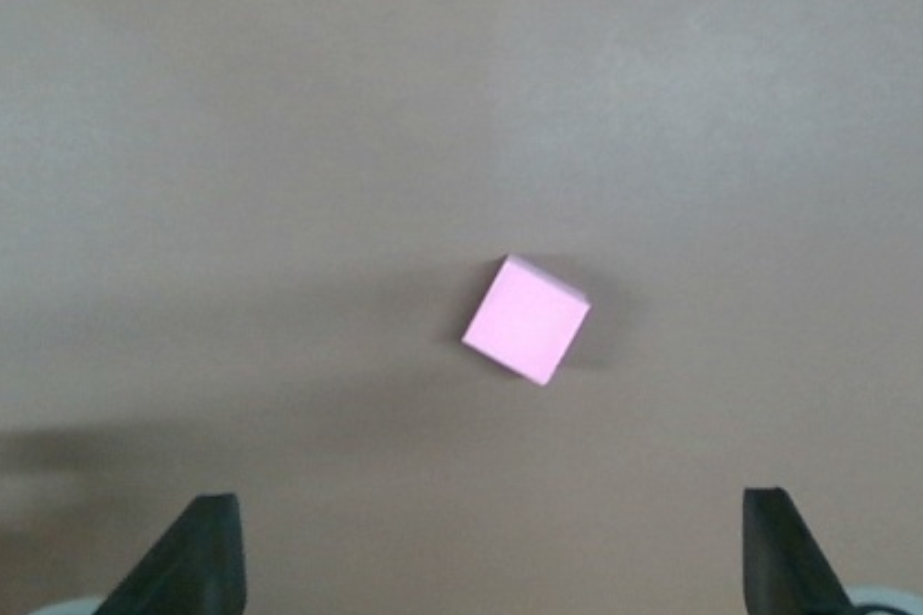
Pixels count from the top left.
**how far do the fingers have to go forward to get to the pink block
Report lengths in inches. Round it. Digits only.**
15

